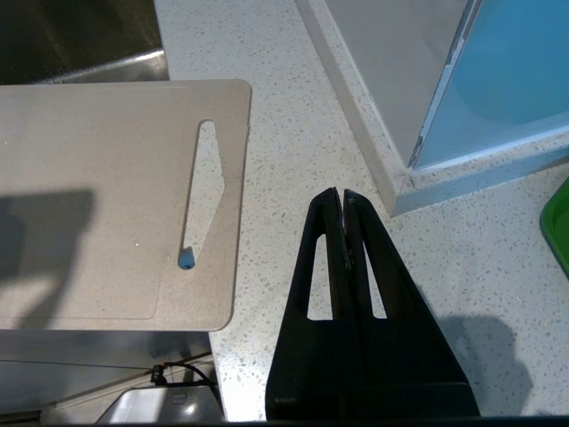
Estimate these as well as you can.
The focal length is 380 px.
Input: From the viewpoint of this shot, is the cutting board at (72, 201) under 500 mm away? (yes/no)
Output: Yes.
Input: Tell me how much more distant the surface at (207, 131) is than the surface at (437, 191). Measure in millimetres. No need to be exact. Leave out the unit.
Output: 61
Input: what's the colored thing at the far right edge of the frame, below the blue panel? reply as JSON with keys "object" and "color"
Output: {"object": "partly visible item with a rounded edge, maybe a tray or container", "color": "green"}
Input: Nearer to camera: the surface at (214, 184), or the surface at (539, 51)?
Output: surface at (539, 51)
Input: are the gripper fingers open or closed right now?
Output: closed, tips together
Input: Which of the surface at (497, 146) or the surface at (86, 101) is the shorter distance from the camera?
Output: surface at (497, 146)
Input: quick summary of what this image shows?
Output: A black gripper points over a pale speckled countertop with a beige cutting board on the left, a blue panel at the upper right and part of a green item at the right edge.
